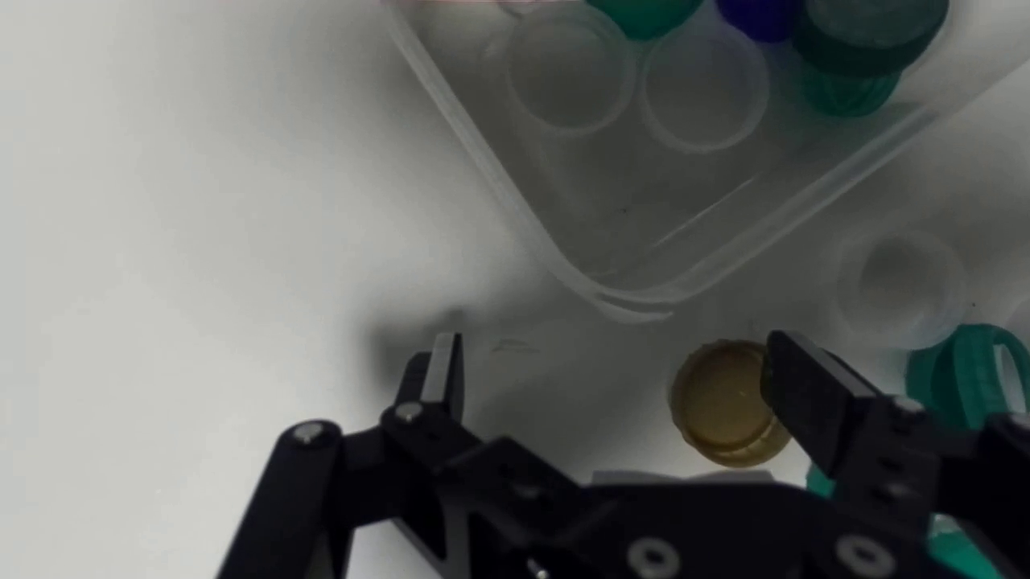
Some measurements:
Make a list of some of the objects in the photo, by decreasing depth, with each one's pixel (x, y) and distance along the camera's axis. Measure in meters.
- clear plastic cap: [906, 290]; 0.189 m
- gold bottle cap: [717, 405]; 0.180 m
- clear plastic container: [636, 225]; 0.178 m
- clear plastic cap: [705, 88]; 0.178 m
- clear plastic cap: [570, 70]; 0.173 m
- green bottle cap: [829, 94]; 0.172 m
- green bottle cap: [957, 378]; 0.171 m
- green bottle cap: [846, 38]; 0.156 m

